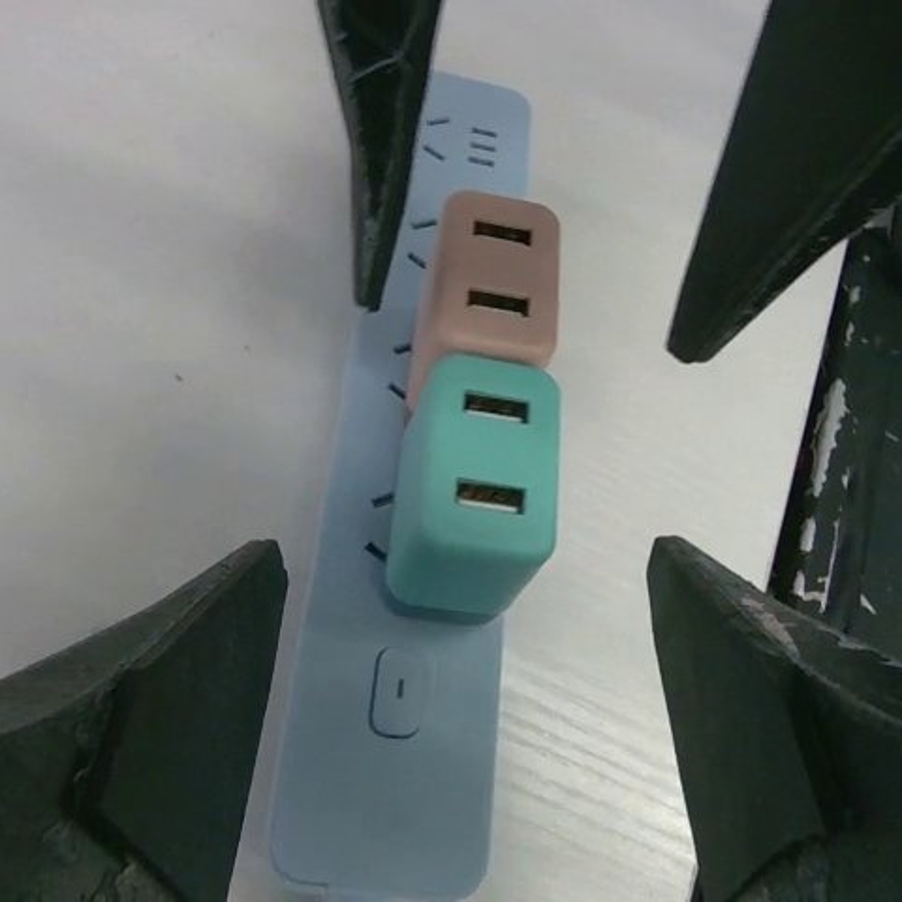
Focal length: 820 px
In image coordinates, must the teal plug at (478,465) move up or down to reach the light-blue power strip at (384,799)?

down

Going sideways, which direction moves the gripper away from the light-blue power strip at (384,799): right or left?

right

